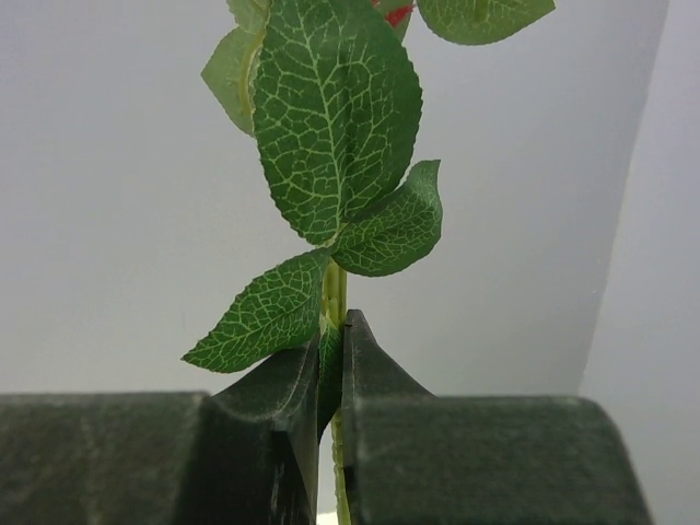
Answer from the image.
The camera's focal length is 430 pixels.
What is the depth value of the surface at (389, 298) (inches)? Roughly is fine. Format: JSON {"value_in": 21}
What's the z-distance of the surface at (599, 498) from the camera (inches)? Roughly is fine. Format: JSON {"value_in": 1}
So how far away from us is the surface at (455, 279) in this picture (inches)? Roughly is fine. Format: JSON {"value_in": 21}
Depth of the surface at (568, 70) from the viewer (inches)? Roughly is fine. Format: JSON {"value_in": 18}
